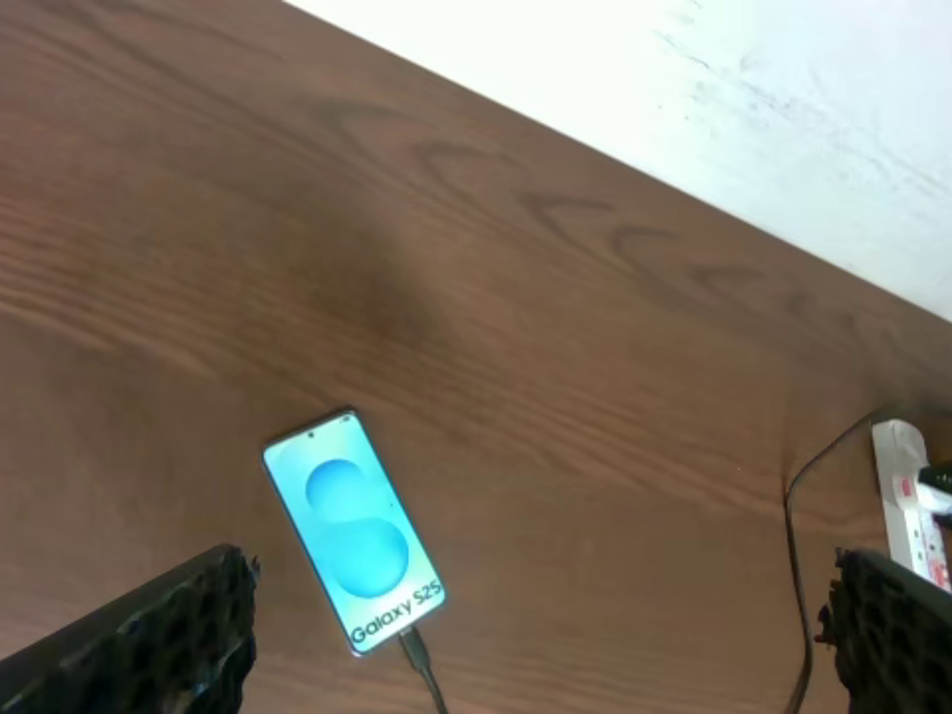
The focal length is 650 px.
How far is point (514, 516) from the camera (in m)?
0.48
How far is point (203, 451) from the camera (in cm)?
40.4
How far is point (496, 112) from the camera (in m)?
0.63
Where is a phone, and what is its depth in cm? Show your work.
Pixel: (365, 552)
Endpoints: (304, 430), (403, 629)
Size in pixels = √((403 − 304)² + (629 − 430)²) = 222 px
Actual size ≈ 14.5 cm
Distance = focal length × actual size / size in pixels = 650 × 14.5 / 222 = 42.5 cm
